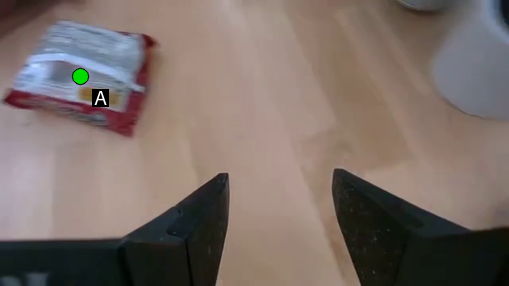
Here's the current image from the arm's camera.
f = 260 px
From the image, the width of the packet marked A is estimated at 0.121 m.
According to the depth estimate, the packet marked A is 0.252 m from the camera.
